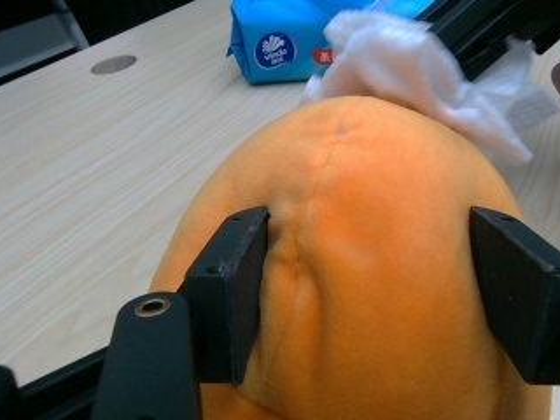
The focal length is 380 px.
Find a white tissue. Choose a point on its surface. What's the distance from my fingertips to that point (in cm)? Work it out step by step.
Where the fingertips would meet: pixel (366, 235), depth ≈ 11.4 cm
White tissue: pixel (394, 65), depth ≈ 12.2 cm
Ahead = object depth - fingertip depth = 12.2 - 11.4 = 0.8 cm
Right of the fingertips ≈ 1.0 cm
Down from the fingertips ≈ -5.4 cm
Total distance = √(ahead² + right² + down²) = √(0.8² + 1.0² + (-5.4)²) = 5.5 cm
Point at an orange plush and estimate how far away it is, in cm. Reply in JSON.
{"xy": [377, 349], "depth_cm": 7.6}
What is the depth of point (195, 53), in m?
0.420
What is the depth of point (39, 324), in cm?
18.7
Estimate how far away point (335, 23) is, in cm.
13.7
